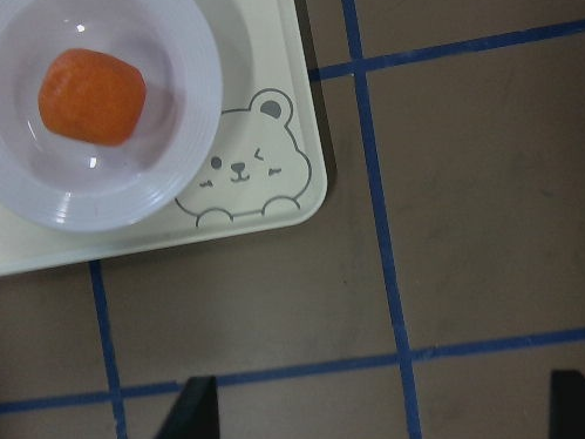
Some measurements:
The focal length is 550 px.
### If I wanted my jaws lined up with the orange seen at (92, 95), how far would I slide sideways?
19.6 cm to the left or so.

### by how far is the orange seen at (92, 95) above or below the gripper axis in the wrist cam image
9.9 cm up in the tool frame.

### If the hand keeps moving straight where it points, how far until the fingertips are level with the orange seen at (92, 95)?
The orange seen at (92, 95) is 25.5 cm ahead.

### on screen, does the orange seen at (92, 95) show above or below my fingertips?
The orange seen at (92, 95) appears above the fingertips in the picture.

